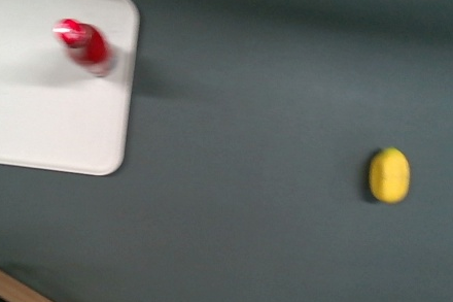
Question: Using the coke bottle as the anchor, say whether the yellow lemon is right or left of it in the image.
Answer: Right

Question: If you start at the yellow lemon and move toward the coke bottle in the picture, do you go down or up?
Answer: Up

